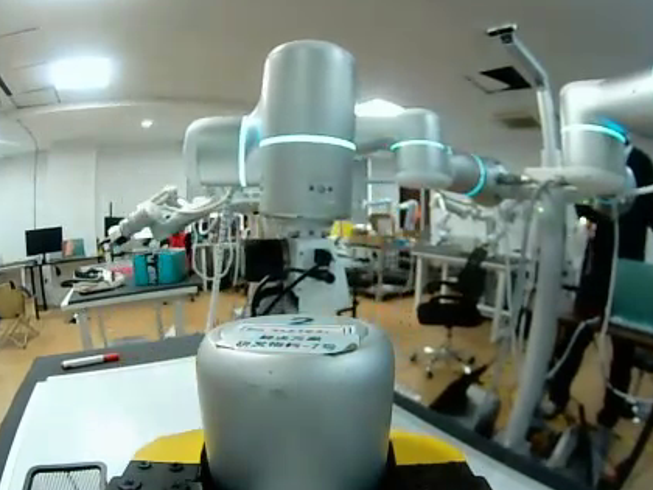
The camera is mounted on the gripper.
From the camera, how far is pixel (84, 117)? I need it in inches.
Roughly 121.3in.

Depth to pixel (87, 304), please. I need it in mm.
Roughly 1163mm.

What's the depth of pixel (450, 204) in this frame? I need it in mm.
Roughly 3634mm.

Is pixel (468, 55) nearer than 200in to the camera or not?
Yep.

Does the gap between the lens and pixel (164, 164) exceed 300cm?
Yep.

